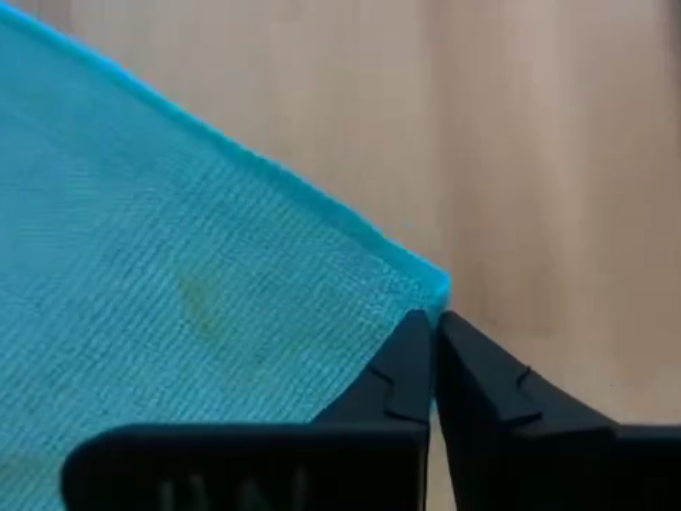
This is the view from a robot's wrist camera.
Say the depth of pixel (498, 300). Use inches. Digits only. 5.0
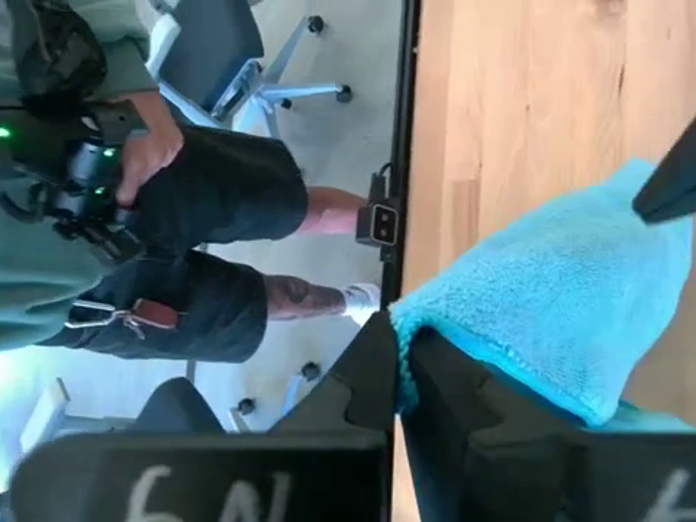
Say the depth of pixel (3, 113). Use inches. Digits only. 15.6
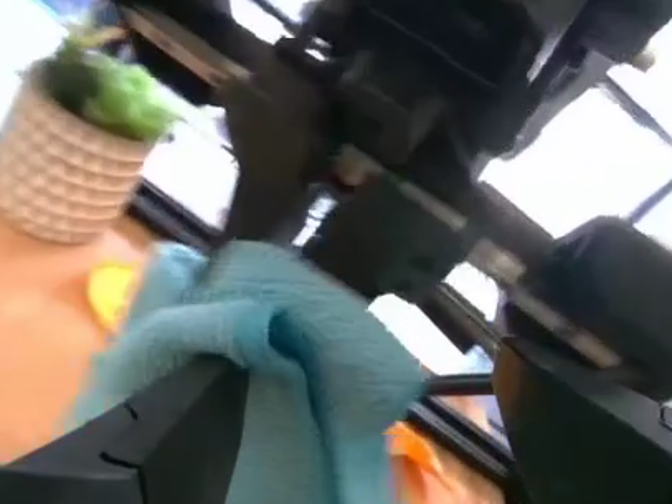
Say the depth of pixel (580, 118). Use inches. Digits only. 121.7
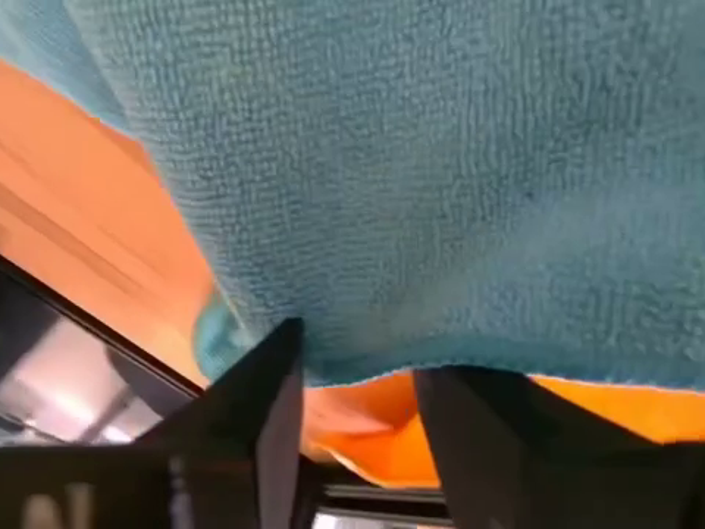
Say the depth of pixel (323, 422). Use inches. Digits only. 13.6
